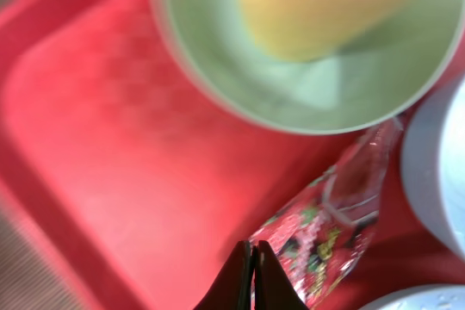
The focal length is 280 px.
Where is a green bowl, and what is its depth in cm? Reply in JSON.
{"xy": [328, 96], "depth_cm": 15.0}
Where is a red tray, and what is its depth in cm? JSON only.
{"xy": [145, 177], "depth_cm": 15.1}
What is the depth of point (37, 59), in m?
0.147
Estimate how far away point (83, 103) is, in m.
0.148
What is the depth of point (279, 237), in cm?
14.9
